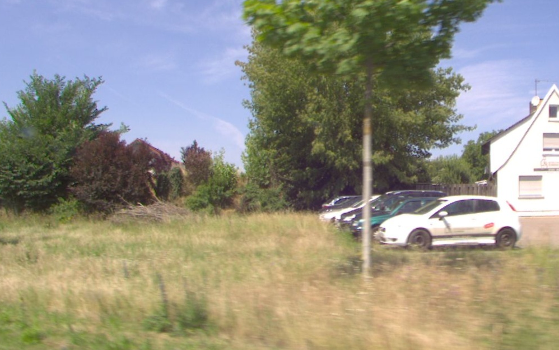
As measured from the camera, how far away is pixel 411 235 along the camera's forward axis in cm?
1426

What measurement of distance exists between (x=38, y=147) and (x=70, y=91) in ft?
19.1

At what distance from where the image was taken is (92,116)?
37758 mm

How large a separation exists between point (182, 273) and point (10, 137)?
30484 millimetres

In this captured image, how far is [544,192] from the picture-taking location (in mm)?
33200

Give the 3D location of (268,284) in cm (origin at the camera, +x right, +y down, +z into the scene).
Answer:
(-12, 133, 700)

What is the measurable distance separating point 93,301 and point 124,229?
13394 millimetres

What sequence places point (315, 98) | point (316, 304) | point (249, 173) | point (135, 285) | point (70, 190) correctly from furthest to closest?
point (249, 173)
point (70, 190)
point (315, 98)
point (135, 285)
point (316, 304)

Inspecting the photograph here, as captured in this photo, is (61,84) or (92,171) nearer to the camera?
(92,171)

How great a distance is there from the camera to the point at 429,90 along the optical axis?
26.3ft

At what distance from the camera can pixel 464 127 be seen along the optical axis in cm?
3293

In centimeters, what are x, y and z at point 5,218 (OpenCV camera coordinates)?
(-1223, 198, 2736)

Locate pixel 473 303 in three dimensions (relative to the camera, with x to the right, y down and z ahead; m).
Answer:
(1.98, 1.26, 5.34)

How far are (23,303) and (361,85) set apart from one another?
5.45 metres

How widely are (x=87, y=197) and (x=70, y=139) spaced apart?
14.2 ft

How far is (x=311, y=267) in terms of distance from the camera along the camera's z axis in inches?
304

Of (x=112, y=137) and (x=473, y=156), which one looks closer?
(x=112, y=137)

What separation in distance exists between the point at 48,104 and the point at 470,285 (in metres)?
35.1

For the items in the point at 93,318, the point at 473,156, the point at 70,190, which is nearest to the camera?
the point at 93,318

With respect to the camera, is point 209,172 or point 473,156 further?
point 473,156

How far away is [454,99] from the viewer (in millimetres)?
33358

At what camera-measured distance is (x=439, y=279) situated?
645 cm

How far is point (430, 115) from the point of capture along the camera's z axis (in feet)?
99.4
